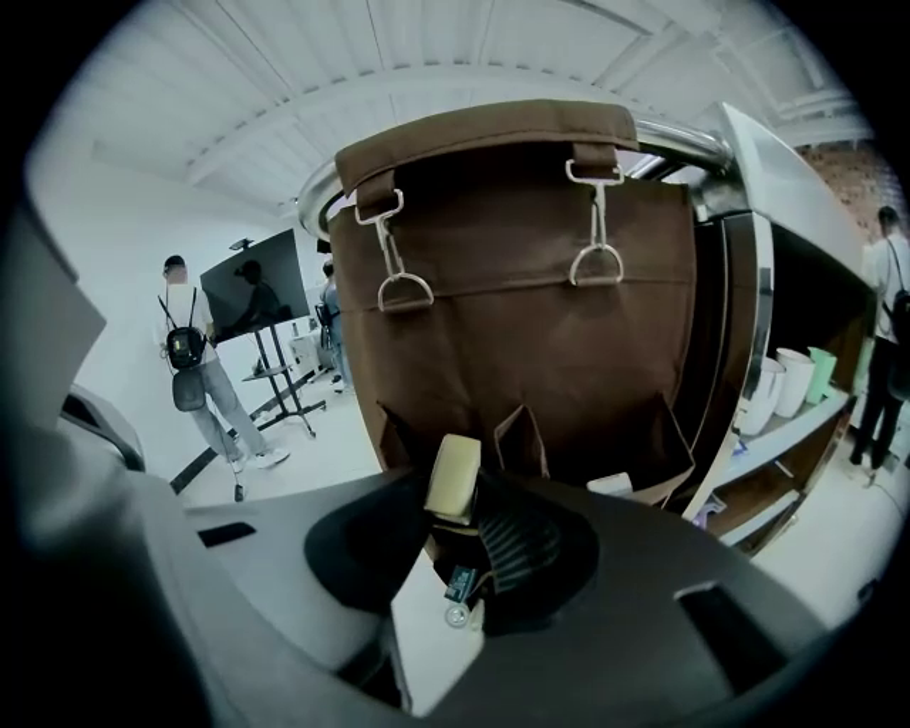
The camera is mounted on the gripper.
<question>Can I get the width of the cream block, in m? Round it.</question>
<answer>0.02m</answer>
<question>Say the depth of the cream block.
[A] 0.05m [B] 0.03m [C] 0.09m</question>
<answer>[C]</answer>
